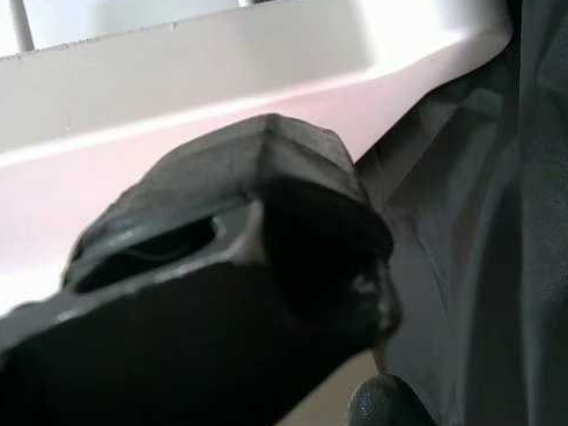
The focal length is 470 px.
<question>How much distance separates the camera from the surface at (374, 37)?</question>
<answer>15.1 cm.</answer>
<question>From the camera, how far is the surface at (222, 93)?</question>
<answer>15.2 cm.</answer>
<question>The surface at (31, 358) or the surface at (374, 52), which one's closer?</question>
<answer>The surface at (31, 358).</answer>
<question>Let me know the depth of the surface at (89, 368).</question>
<answer>5.6 cm.</answer>
<question>How far does the camera sit from the surface at (14, 335)?</question>
<answer>5.3 cm.</answer>
<question>Give me the depth of the surface at (75, 367).</question>
<answer>5.6 cm.</answer>
